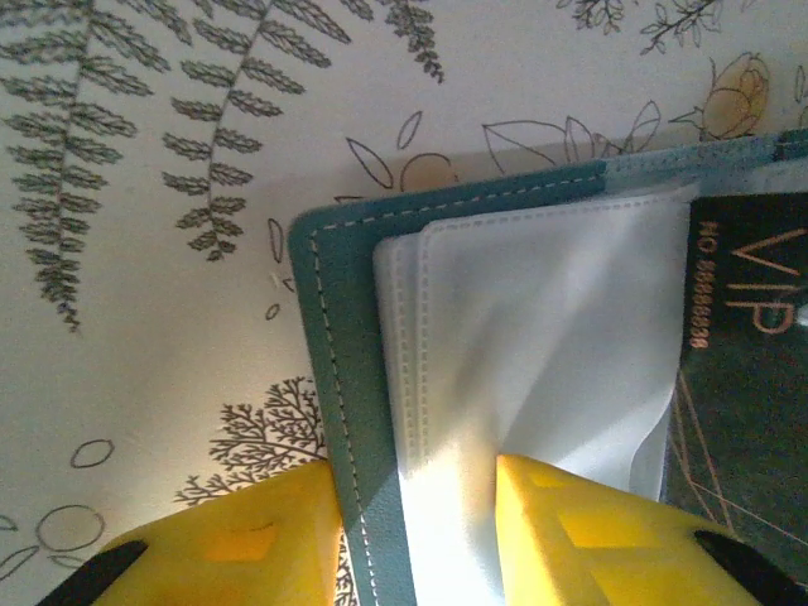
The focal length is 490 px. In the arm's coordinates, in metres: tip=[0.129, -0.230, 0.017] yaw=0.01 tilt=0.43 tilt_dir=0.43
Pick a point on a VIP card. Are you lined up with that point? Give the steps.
VIP card: at (744, 379)
Going straight down, the gripper lands at: (417, 483)
Gap right in the picture ≈ 0.059 m
Gap up in the picture ≈ 0.018 m
Picture right, in the arm's axes = (cos(yaw), sin(yaw)) = (cos(0.01), sin(0.01)) = (1.000, 0.010)
Picture up, in the arm's axes = (-sin(yaw), cos(yaw)) = (-0.010, 1.000)
Move = gap right × picture right + gap up × picture up = 0.059 × (1.000, 0.010) + 0.018 × (-0.010, 1.000) = (0.059, 0.019) m
New position = tip + move = (0.129, -0.230) + (0.059, 0.019) = (0.188, -0.211) m
Distance to move = √(0.059² + 0.019²) = 0.062 m
Lined up (within 0.02 m)? 0.062 ≥ 0.02, so no
